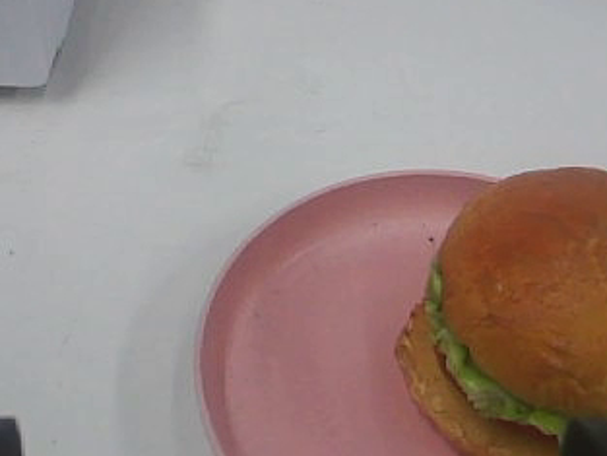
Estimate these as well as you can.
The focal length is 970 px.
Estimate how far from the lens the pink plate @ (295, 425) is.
approx. 39.1 centimeters

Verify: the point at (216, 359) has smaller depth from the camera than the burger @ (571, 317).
nope

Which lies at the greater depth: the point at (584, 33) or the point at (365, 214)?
the point at (584, 33)

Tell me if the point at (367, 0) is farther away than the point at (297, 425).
yep

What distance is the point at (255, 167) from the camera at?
approx. 50.3 centimeters

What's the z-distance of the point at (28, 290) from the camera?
approx. 44.6 centimeters

